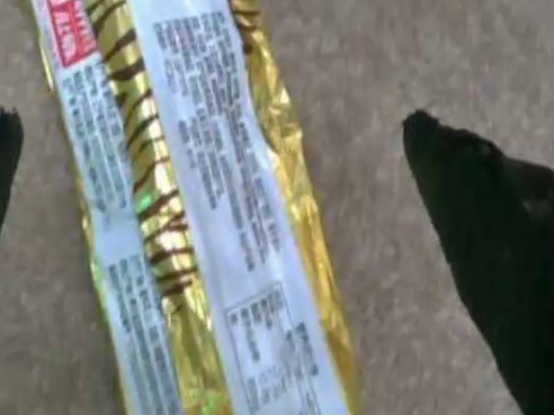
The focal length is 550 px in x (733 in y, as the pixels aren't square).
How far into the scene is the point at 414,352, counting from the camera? ~19.9cm
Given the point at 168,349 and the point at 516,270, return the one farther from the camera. The point at 168,349
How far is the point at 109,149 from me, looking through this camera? ~15.0cm
